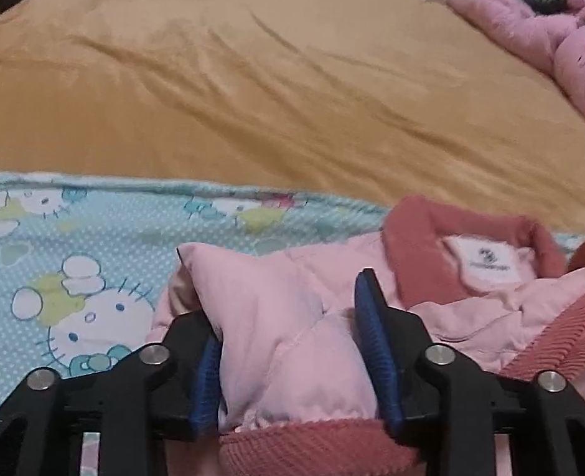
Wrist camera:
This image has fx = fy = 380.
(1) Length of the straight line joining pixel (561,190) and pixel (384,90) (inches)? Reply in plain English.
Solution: Pixel (561,190) and pixel (384,90) are 14 inches apart.
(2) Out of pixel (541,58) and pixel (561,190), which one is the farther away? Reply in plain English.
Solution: Measured from the camera, the farther of pixel (541,58) and pixel (561,190) is pixel (541,58).
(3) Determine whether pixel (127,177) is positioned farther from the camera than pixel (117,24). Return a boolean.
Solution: False
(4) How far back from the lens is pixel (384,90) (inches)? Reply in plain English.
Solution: The z-distance from the camera to pixel (384,90) is 23 inches.
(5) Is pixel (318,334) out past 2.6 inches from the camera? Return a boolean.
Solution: True
